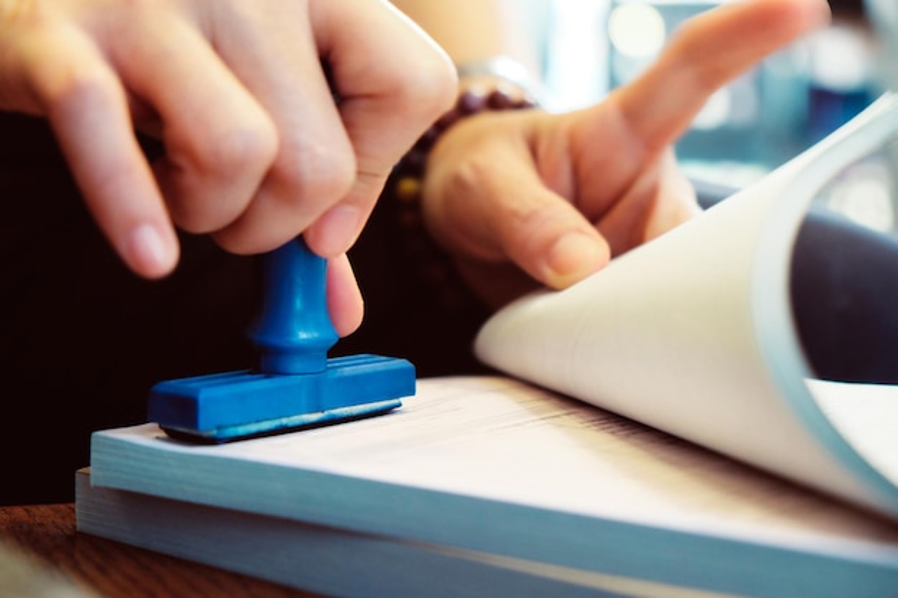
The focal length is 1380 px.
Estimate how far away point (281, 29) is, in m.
0.315
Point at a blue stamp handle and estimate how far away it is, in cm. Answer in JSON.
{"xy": [294, 311], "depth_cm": 34.6}
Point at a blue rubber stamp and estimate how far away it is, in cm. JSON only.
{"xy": [283, 367], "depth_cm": 34.3}
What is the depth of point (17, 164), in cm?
46.3
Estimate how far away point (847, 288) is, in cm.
48.3
